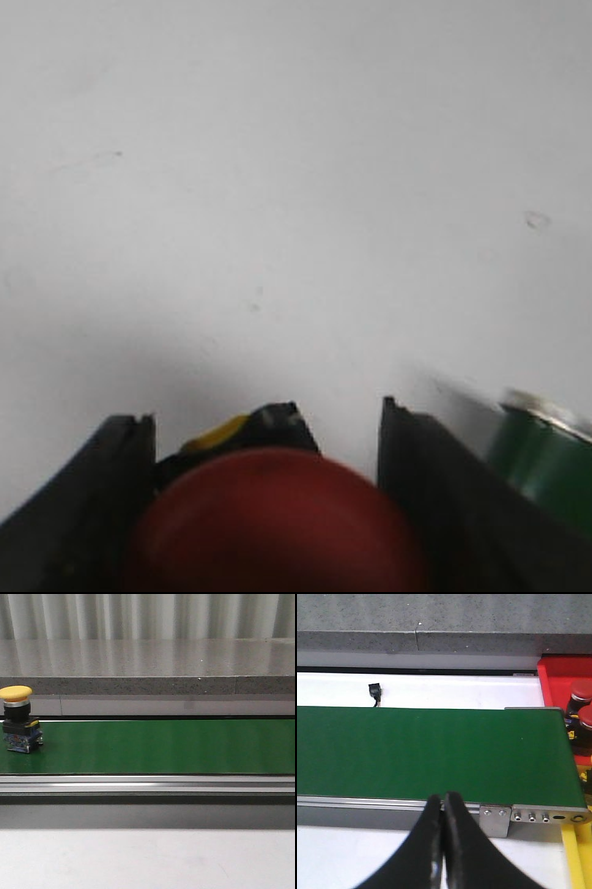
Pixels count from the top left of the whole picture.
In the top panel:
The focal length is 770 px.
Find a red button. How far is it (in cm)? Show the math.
Pixel: (275, 578)
Edge pixels: (123, 575), (424, 575)
Span in pixels = 424 − 123 = 301 px
True span ≈ 3.8 cm
Distance = focal length × true span / span in pixels = 770 × 3.8 / 301 = 9.7 cm
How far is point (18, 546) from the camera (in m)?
0.082
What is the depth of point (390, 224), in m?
0.275
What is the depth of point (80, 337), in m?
0.256
